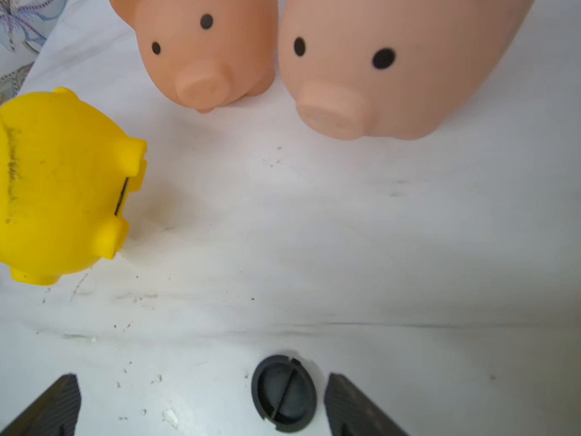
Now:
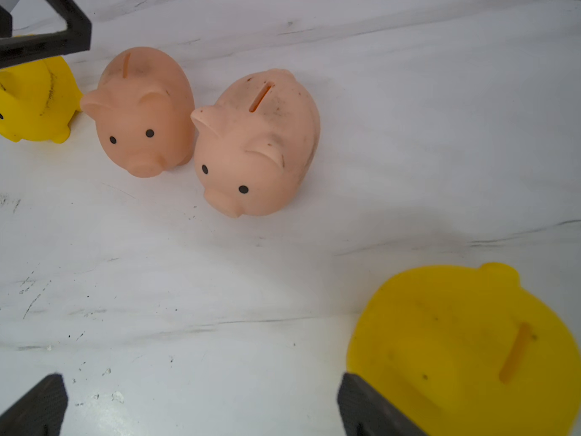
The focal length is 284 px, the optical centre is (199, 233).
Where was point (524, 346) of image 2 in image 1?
out of view
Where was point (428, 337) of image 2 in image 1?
out of view
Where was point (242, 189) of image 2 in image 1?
[381, 59]
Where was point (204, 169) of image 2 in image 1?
[298, 46]
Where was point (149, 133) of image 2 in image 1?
[206, 21]
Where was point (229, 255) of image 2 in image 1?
[339, 215]
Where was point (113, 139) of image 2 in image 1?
[156, 47]
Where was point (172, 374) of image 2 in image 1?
[247, 397]
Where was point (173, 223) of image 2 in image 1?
[247, 174]
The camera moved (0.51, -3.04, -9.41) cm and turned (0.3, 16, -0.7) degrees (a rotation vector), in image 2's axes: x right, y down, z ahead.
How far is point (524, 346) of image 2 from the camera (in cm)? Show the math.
In image 1: out of view, so can't triangulate
Depth ≈ 13.7 cm
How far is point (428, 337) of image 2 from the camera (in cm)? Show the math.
In image 1: out of view, so can't triangulate
Depth ≈ 15.2 cm
